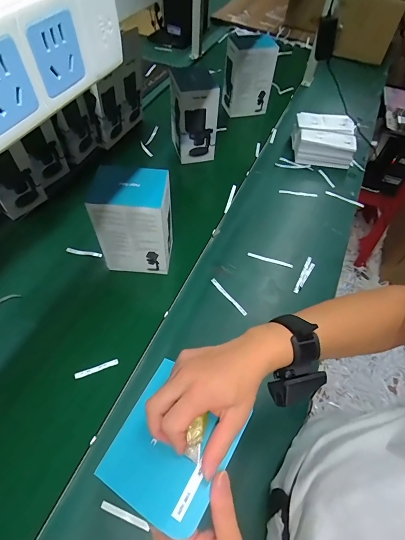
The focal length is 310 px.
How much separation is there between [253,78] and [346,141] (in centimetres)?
41.5

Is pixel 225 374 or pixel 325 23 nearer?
pixel 225 374

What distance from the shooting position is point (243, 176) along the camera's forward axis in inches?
39.76

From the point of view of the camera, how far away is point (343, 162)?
39.60 inches

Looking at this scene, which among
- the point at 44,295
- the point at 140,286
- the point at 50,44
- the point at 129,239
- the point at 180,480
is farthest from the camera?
the point at 140,286

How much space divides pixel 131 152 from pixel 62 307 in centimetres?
58.0

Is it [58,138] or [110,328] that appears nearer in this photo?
[110,328]

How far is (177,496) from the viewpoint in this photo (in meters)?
0.285

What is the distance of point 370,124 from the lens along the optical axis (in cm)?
113.4

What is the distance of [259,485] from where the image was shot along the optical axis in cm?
68.5

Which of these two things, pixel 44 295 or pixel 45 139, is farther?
pixel 45 139

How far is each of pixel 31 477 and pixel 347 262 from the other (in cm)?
162.7

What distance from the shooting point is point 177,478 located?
298mm

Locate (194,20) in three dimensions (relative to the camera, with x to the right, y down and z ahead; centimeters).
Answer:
(-3.4, -110.4, 135.6)

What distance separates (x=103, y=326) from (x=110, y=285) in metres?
0.108

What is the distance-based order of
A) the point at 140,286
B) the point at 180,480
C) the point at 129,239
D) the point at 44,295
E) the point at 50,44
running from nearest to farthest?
the point at 50,44 < the point at 180,480 < the point at 129,239 < the point at 44,295 < the point at 140,286

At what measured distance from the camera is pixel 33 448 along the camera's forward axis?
0.671 meters

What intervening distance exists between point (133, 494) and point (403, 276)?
64.01 inches

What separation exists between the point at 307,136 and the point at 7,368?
1057 mm

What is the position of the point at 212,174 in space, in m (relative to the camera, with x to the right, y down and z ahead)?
(0.034, -0.317, 1.011)

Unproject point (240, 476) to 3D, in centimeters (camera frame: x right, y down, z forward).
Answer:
(8.6, 46.9, 69.5)

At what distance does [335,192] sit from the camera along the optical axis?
3.137 ft

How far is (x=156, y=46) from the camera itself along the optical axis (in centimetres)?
158.8
